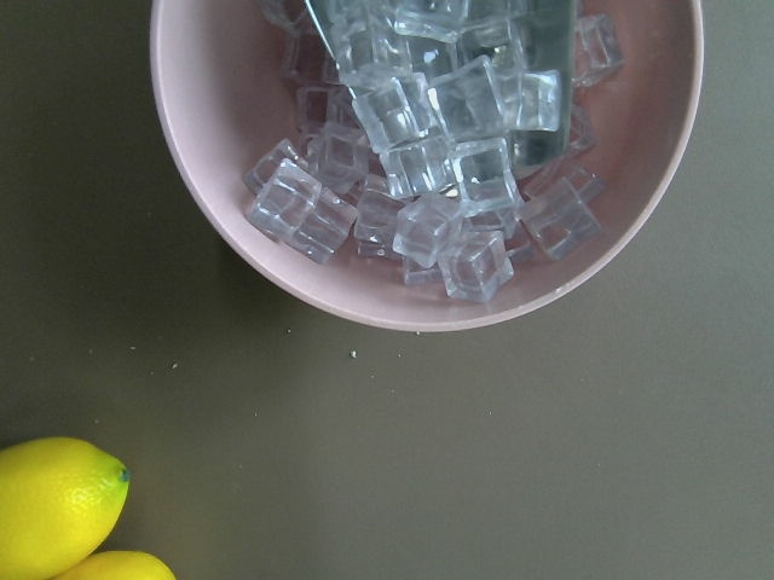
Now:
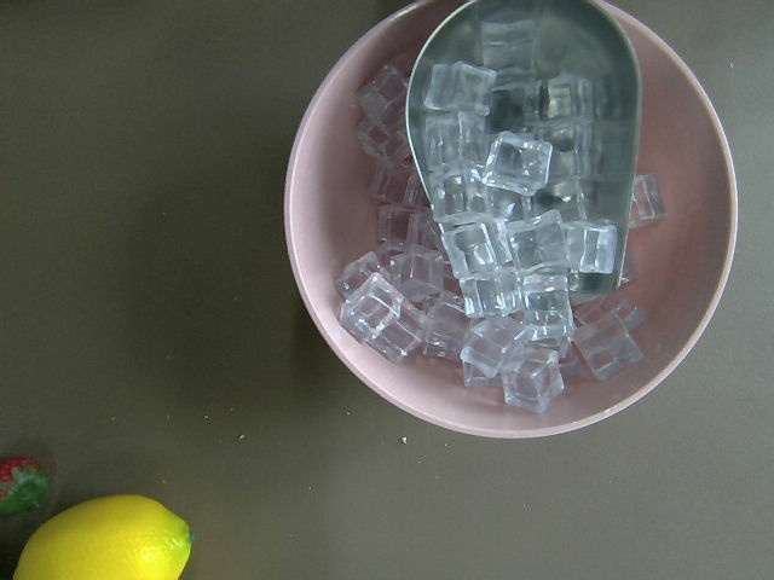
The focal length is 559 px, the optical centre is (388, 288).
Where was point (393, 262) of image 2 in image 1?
[311, 150]
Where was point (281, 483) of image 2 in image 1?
[224, 412]
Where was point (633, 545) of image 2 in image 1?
[609, 445]
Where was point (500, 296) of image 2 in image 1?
[426, 169]
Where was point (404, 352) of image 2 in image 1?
[331, 250]
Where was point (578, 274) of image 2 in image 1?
[520, 138]
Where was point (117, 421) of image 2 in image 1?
[36, 361]
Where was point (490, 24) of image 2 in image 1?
out of view
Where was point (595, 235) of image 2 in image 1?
[535, 82]
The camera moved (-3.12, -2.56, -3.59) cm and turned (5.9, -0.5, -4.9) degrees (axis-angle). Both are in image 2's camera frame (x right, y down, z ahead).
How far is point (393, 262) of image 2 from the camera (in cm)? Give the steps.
In image 1: (311, 150)
Lens distortion: small
Without the rotation = (311, 150) rotated by (-5.9, 0.5, 4.9) degrees = (327, 204)
Disparity in x = 327 − 393 = -66 px
Pixels from centre = 327 − 388 = -61 px
Depth = (focal length × move right − pixels from centre × move ahead) ÷ disparity = (559 × (-3.12) − (-61) × (-3.59)) ÷ (-66) = (-1744.08 − 218.99) ÷ (-66) = -1963.07 ÷ (-66) = 29.7 cm
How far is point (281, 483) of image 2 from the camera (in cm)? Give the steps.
In image 1: (224, 412)
Lens distortion: small
Without the rotation = (224, 412) rotated by (-5.9, 0.5, 4.9) degrees = (212, 459)
Disparity in x = 212 − 281 = -69 px
Pixels from centre = 212 − 388 = -176 px
Depth = (focal length × move right − pixels from centre × move ahead) ÷ disparity = (559 × (-3.12) − (-176) × (-3.59)) ÷ (-69) = (-1744.08 − 631.84) ÷ (-69) = -2375.92 ÷ (-69) = 34.4 cm
